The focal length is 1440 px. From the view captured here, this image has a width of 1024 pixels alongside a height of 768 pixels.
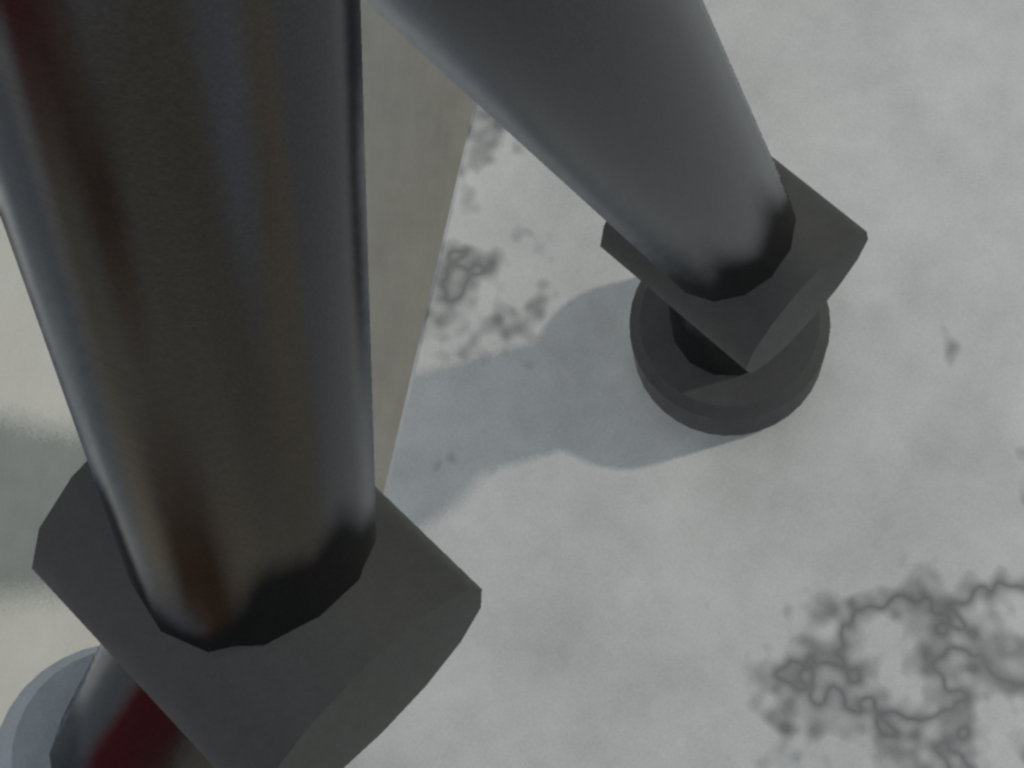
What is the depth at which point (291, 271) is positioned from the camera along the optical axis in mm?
162

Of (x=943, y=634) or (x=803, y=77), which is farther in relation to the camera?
(x=803, y=77)

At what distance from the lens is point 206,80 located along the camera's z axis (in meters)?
0.13

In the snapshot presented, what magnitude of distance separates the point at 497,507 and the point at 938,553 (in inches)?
6.53

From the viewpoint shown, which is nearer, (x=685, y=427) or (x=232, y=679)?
(x=232, y=679)

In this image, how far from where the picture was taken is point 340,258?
16.9cm

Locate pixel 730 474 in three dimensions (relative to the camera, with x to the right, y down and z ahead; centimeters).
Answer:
(8.3, 3.5, 54.8)

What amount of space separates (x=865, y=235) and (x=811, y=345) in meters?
0.09

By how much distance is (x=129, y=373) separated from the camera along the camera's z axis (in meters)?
0.17

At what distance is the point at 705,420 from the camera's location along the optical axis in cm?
52.8

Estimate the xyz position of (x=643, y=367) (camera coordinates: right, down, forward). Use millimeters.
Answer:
(49, -6, 530)

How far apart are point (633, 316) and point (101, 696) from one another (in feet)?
0.98

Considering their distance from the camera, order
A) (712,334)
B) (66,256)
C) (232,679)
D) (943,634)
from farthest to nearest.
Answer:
(943,634) > (712,334) > (232,679) > (66,256)

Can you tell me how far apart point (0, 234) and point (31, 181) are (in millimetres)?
313

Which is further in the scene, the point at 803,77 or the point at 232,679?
the point at 803,77

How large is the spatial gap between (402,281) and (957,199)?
41.7 cm

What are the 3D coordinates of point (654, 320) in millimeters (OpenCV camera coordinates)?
(53, -23, 530)

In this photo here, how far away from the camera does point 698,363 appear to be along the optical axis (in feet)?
1.70

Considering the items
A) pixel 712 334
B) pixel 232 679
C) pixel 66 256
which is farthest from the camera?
pixel 712 334

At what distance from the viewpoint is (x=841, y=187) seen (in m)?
0.57

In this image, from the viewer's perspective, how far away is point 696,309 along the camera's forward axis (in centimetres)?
43.4

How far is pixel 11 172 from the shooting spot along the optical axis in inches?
5.78

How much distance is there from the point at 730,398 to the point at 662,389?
25 millimetres
